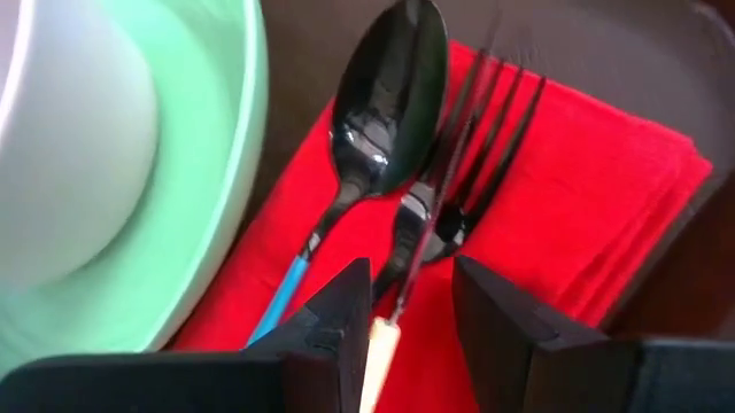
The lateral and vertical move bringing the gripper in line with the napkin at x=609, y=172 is 5.5 cm to the right and 2.9 cm up.
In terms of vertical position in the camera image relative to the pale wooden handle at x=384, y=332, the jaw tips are further up.
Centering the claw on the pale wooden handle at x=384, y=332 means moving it 0.7 cm to the left and 2.2 cm down.
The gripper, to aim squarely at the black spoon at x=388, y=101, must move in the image up.
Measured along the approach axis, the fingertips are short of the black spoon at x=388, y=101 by 2.8 cm.
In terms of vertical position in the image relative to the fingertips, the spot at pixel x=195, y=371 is further down.
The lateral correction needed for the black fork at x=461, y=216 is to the right.
